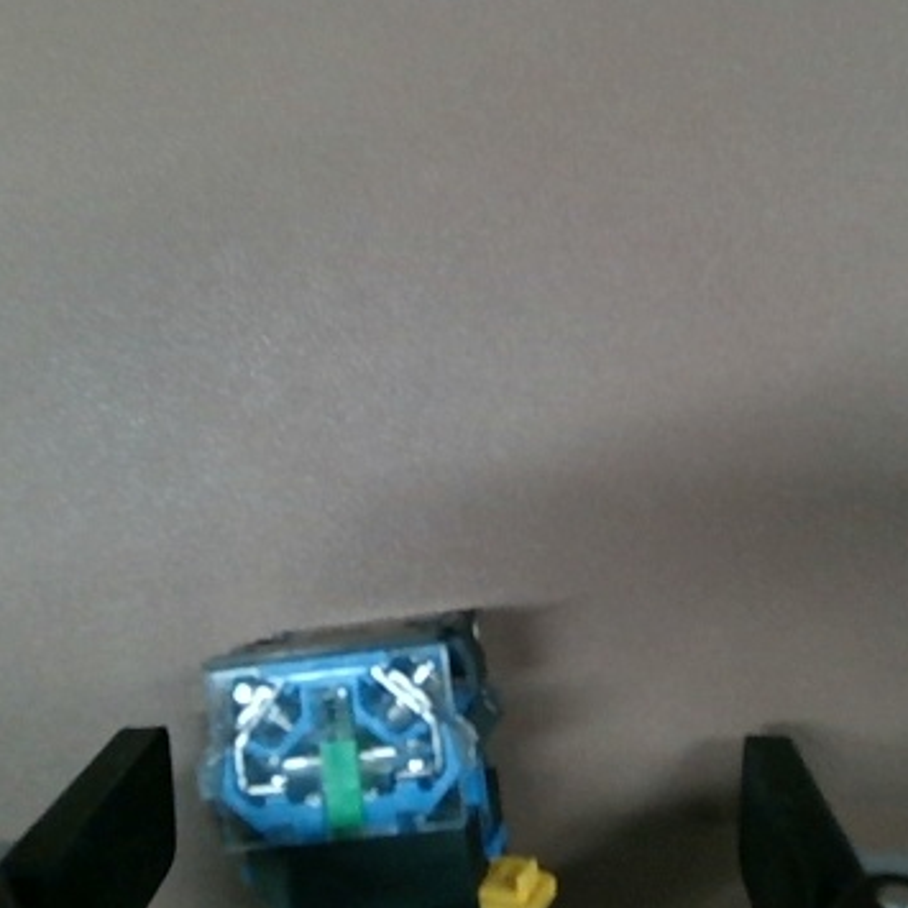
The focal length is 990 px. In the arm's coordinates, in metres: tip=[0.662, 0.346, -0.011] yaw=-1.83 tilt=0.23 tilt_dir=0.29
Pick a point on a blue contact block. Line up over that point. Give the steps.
Blue contact block: pixel (338, 768)
Where the gripper would land: (468, 760)
Gap right in the image ≈ -0.010 m
Gap up in the image ≈ 0.010 m
Image right, in the arm's axes = (cos(yaw), sin(yaw)) = (cos(-1.83), sin(-1.83)) = (-0.256, -0.967)
Image up, in the arm's axes = (-sin(yaw), cos(yaw)) = (0.967, -0.256)
Move = gap right × image right + gap up × image up = -0.010 × (-0.256, -0.967) + 0.010 × (0.967, -0.256) = (0.012, 0.007) m
Goal = tip + move = (0.662, 0.346) + (0.012, 0.007) = (0.674, 0.353) m
Length of the move = √(0.012² + 0.007²) = 0.014 m
Lined up before moving (within 0.02 m)? 0.014 < 0.02, so yes
